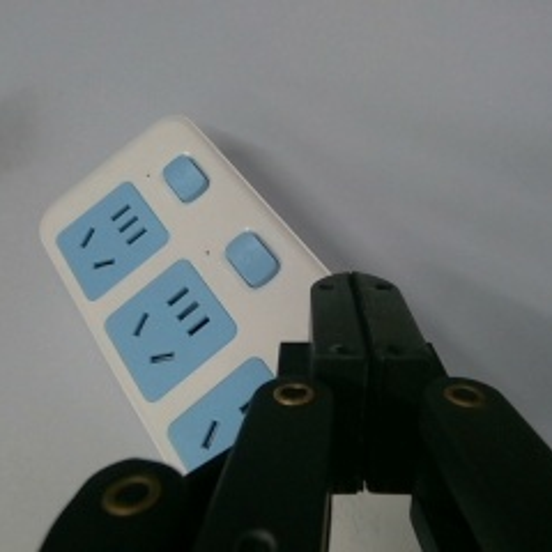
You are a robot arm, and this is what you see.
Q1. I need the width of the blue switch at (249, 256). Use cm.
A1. Roughly 1.2 centimetres

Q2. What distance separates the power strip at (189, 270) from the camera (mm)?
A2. Roughly 159 millimetres

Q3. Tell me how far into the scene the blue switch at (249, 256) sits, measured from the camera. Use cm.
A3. Roughly 15.4 centimetres

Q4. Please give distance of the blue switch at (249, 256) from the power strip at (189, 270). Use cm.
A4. Roughly 2.0 centimetres

